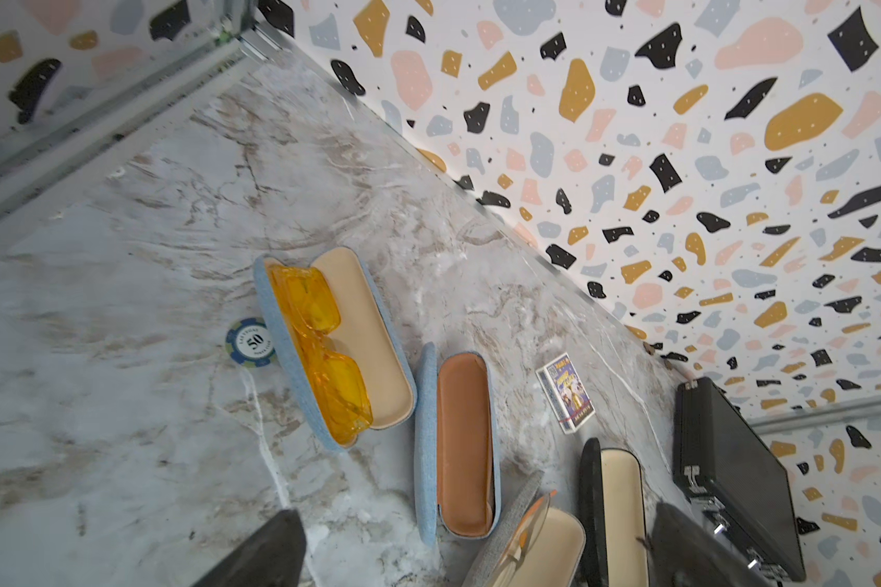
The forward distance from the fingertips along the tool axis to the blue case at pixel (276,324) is 165 mm.
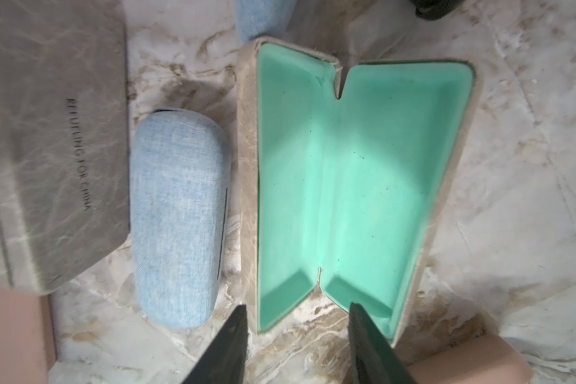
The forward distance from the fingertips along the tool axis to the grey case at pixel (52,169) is 48 mm.
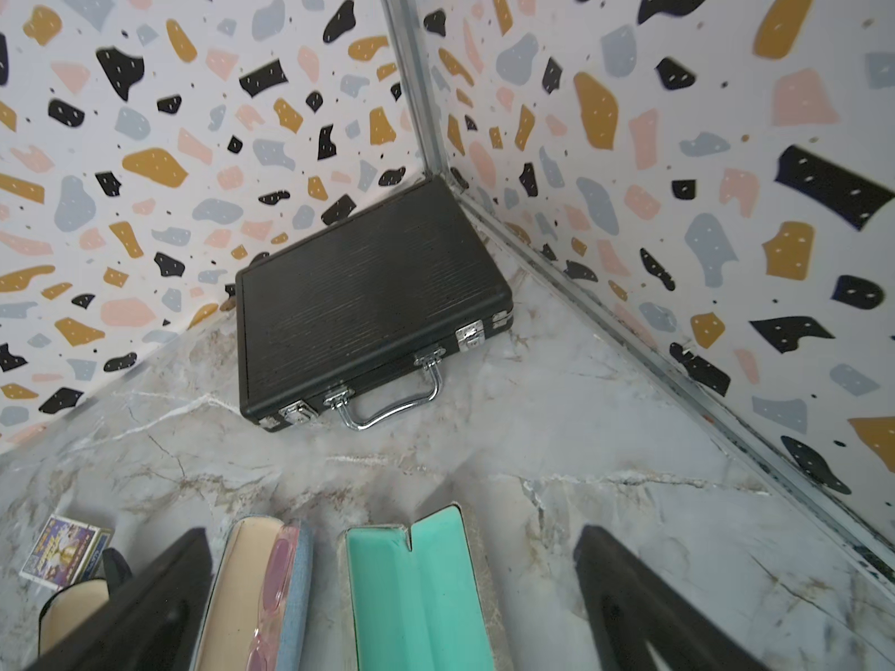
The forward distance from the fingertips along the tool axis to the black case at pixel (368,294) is 321 mm.
